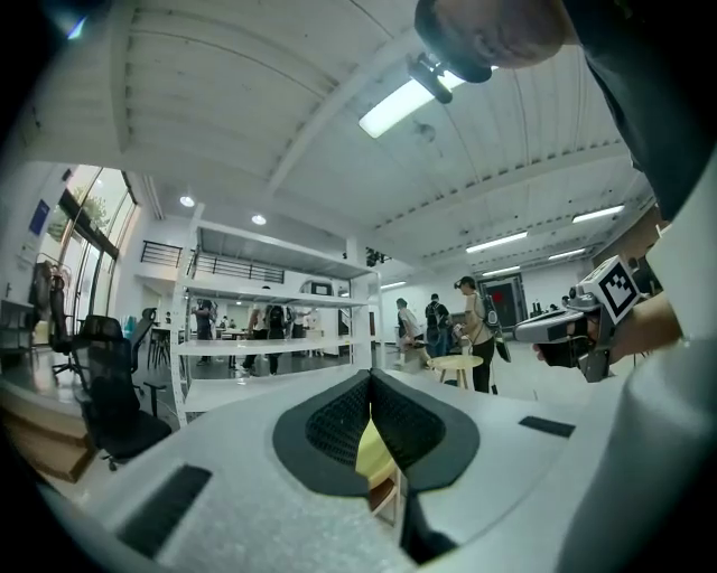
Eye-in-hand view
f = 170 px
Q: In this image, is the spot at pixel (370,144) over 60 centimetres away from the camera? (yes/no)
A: Yes
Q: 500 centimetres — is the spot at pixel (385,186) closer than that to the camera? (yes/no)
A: Yes
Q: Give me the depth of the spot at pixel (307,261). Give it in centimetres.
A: 172.7
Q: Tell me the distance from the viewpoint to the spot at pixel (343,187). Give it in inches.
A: 80.4
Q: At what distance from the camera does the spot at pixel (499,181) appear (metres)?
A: 1.641
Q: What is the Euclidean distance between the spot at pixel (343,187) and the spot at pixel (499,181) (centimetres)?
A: 206.0
